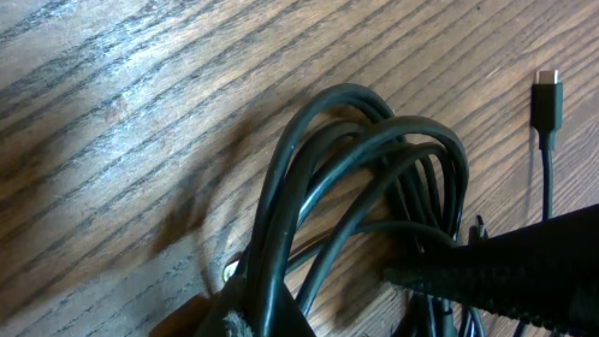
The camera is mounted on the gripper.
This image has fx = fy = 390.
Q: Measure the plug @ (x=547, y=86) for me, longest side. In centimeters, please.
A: Roughly 4.1 centimeters.
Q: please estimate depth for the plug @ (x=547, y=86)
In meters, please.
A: The plug @ (x=547, y=86) sits about 0.194 meters away.
